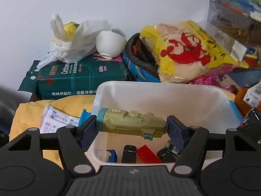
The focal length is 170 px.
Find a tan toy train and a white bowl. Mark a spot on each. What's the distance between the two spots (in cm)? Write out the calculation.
Tan toy train: at (130, 122), depth ≈ 13.8 cm
White bowl: at (110, 42), depth ≈ 49.4 cm
Gap across the image ≈ 16.0 cm
Depth gap = 49.4 - 13.8 = 35.6 cm
Total distance = √(gap across the image² + depth gap²) = √(16.0² + 35.6²) = 39.0 cm
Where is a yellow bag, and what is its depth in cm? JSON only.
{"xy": [187, 52], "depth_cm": 41.4}
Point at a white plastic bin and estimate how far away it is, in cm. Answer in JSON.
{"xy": [178, 87], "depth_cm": 34.4}
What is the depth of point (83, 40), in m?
0.477
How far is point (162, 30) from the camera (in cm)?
47.5
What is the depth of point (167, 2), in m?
0.565
